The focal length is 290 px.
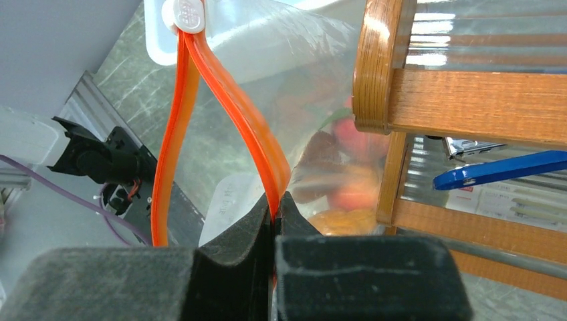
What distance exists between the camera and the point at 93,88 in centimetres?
63.8

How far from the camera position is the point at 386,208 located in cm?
20.3

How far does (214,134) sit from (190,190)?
0.103 m

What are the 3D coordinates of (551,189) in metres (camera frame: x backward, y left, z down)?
(-0.259, -0.237, 0.027)

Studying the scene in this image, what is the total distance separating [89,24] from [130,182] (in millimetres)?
356

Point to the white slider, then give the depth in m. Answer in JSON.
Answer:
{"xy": [190, 15], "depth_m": 0.113}

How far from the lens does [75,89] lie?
663 mm

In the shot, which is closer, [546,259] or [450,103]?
[450,103]

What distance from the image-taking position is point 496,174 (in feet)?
0.554

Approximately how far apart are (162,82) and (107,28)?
0.216 m

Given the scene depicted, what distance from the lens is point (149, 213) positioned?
51.1 cm

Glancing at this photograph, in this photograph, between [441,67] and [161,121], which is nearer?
[441,67]

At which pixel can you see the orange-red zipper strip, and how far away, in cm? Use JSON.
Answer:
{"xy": [231, 107], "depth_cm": 10.6}

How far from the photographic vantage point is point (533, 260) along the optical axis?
0.289 m

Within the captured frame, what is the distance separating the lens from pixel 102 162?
452mm

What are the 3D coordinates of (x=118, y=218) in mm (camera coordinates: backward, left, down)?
(-540, 319, 111)

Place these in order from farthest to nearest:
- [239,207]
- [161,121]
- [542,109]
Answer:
[161,121]
[239,207]
[542,109]

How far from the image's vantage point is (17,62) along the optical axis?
557mm

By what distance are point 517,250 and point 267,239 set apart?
0.598 ft
